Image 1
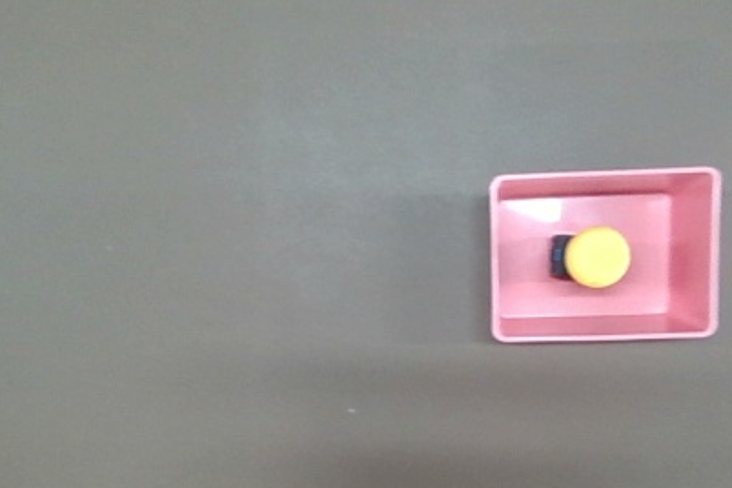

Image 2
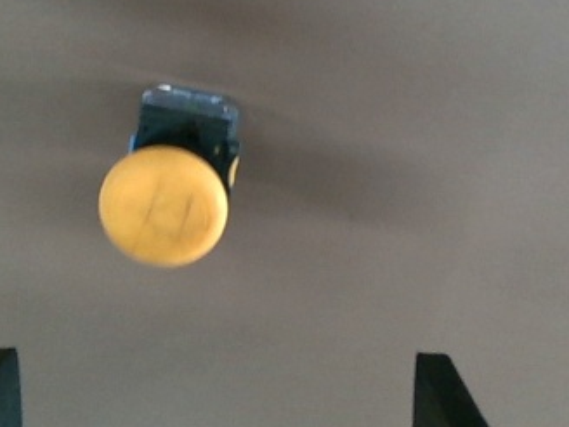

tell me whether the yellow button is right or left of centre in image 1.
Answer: right
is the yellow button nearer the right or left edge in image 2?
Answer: left
